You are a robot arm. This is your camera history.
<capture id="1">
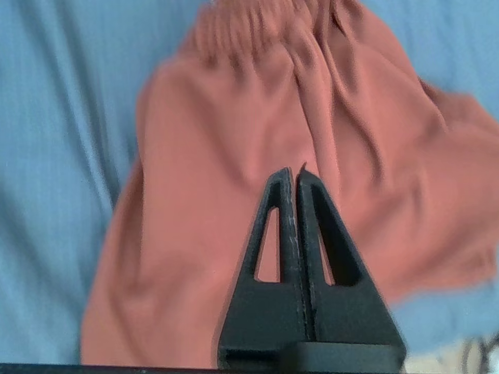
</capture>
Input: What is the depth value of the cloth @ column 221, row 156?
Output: 0.27 m.
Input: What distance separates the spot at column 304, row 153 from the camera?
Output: 0.27 m.
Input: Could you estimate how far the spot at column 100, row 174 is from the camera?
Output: 0.26 m.
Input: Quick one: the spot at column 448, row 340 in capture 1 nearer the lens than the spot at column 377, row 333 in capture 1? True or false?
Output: False.
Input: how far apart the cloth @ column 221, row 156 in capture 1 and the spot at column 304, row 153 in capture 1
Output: 0.07 m.
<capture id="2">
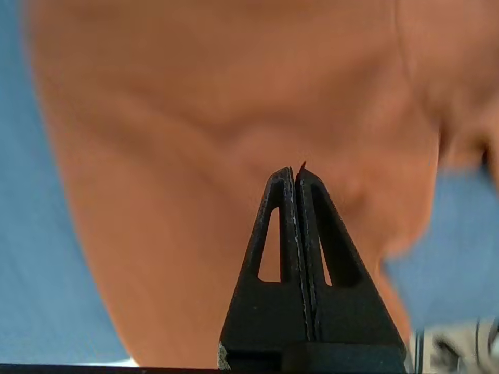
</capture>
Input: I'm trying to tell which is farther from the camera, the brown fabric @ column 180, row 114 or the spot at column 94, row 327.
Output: The spot at column 94, row 327.
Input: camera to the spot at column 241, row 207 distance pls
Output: 0.23 m.
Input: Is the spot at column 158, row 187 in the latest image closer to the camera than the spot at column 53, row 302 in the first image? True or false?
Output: True.
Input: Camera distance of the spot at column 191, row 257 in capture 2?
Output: 0.23 m.
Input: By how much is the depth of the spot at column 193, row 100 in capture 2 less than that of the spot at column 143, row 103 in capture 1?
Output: 0.06 m.
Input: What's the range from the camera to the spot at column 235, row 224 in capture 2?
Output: 0.23 m.
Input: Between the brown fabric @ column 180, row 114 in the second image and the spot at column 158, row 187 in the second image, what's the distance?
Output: 0.05 m.
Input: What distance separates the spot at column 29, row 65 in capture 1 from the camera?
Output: 0.27 m.
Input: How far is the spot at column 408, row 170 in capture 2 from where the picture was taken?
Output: 0.25 m.
